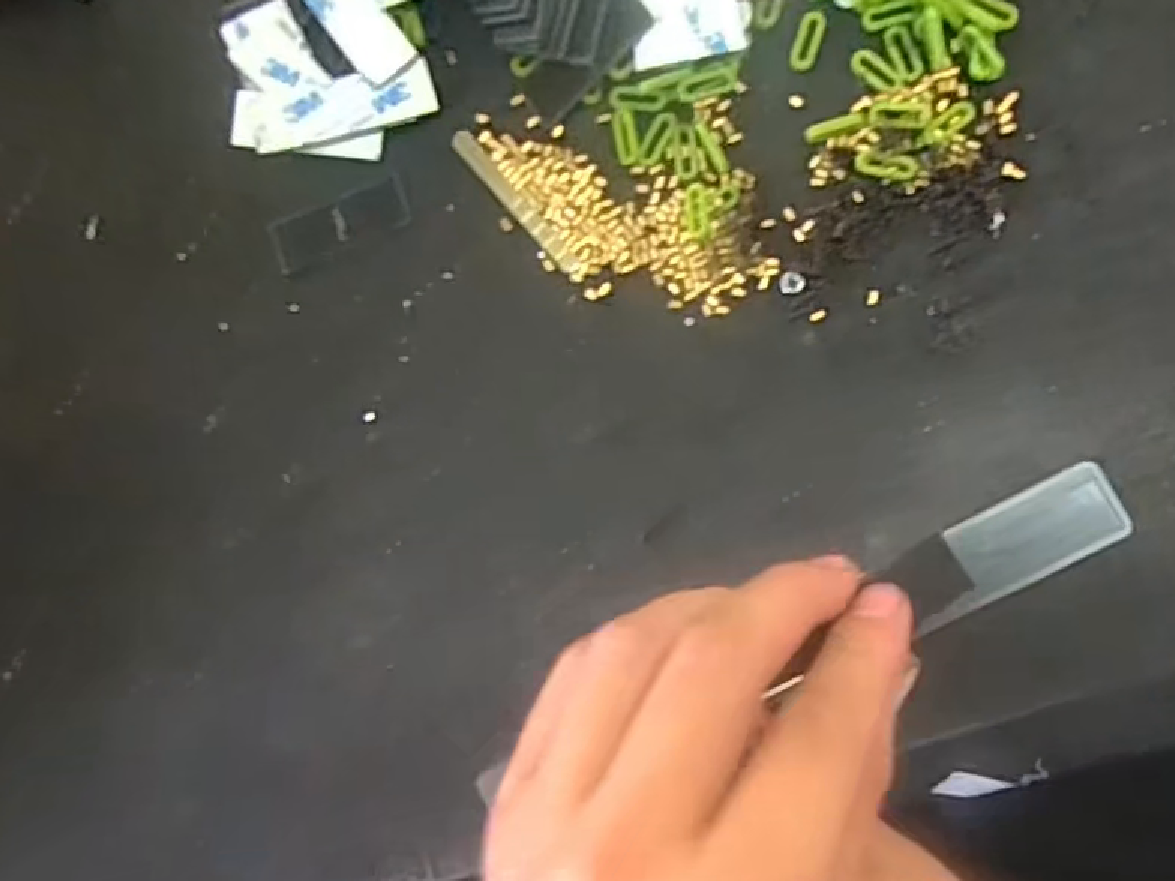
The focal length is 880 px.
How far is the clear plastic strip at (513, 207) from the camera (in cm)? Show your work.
Opposite edges: (455, 132), (571, 268)
Actual size ≈ 6.1 cm
Size in pixels = √((571 − 455)² + (268 − 132)²) = 179 px
Distance = focal length × actual size / size in pixels = 880 × 6.1 / 179 = 30.0 cm
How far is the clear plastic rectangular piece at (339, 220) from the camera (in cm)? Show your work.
Opposite edges: (274, 253), (407, 201)
Actual size ≈ 5.1 cm
Size in pixels = √((407 − 274)² + (253 − 201)²) = 143 px
Distance = focal length × actual size / size in pixels = 880 × 5.1 / 143 = 31.4 cm
